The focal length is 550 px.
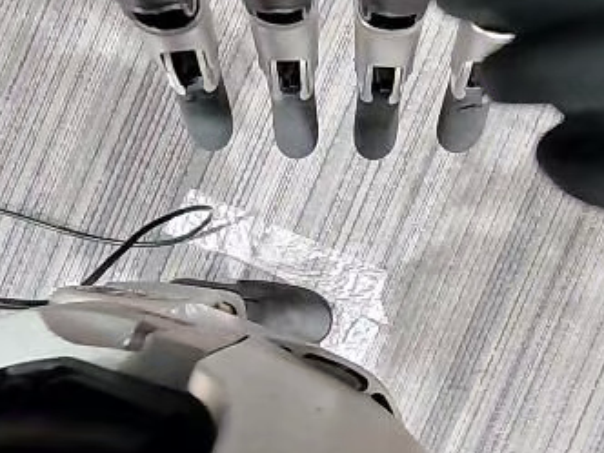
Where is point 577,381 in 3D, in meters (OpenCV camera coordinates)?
(0.295, 0.166, 0.558)

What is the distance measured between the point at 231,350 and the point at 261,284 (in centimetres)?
42.2

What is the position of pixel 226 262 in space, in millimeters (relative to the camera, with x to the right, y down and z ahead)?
(-76, 38, 562)

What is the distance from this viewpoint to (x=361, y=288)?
0.557m

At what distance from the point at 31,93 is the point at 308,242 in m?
0.312

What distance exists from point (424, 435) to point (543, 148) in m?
0.555

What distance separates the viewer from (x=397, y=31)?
141mm

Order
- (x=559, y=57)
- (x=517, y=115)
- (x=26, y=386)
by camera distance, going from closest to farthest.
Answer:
(x=559, y=57) < (x=26, y=386) < (x=517, y=115)

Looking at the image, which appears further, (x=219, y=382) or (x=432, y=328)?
(x=432, y=328)

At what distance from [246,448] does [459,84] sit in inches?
3.98

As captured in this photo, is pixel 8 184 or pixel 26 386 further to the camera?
pixel 8 184

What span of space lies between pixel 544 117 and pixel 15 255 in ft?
1.848

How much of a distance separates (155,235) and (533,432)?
0.447m

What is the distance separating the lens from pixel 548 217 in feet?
1.809

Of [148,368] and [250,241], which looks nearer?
[148,368]

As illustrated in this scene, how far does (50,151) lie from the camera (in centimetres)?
57.6

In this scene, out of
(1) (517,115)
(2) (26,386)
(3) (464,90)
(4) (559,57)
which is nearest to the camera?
(4) (559,57)

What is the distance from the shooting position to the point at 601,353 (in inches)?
21.94

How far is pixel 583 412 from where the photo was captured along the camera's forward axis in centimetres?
55.9

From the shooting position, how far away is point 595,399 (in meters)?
0.559

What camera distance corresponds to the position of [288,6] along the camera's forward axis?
0.408ft

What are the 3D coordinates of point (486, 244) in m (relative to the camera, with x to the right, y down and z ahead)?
(0.192, 0.019, 0.553)

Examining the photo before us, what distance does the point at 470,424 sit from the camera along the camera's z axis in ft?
1.834
